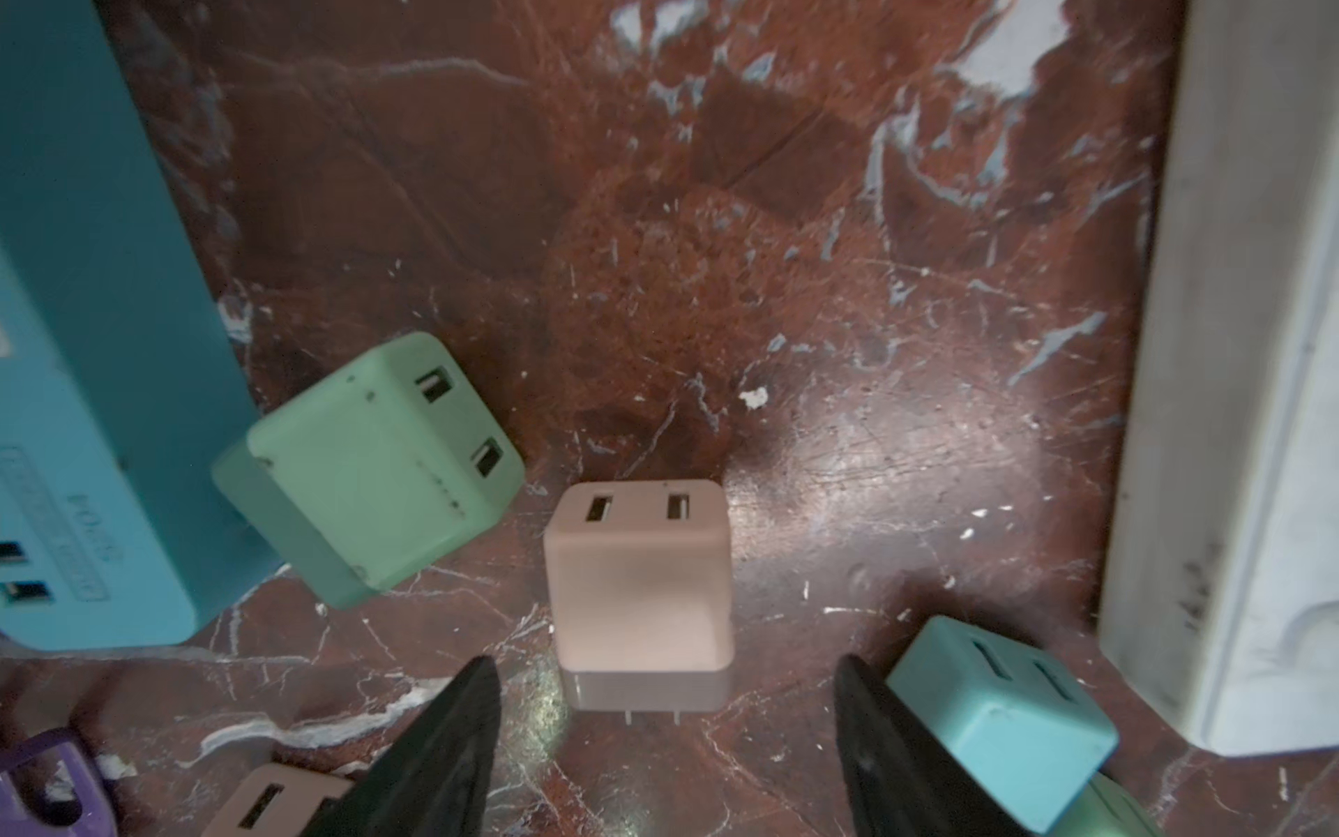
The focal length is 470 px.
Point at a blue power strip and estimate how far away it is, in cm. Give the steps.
Pixel: (132, 553)
Edge pixels: (139, 121), (139, 645)
Span in the image = 645 − 121 = 524 px
Physical span ≈ 10.4 cm
Distance = focal length × physical span / span in the image = 470 × 10.4 / 524 = 9.3 cm
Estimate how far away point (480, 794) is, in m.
0.086
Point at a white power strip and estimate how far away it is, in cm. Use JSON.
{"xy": [1220, 591], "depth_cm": 9.2}
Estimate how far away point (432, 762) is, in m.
0.069
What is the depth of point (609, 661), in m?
0.108
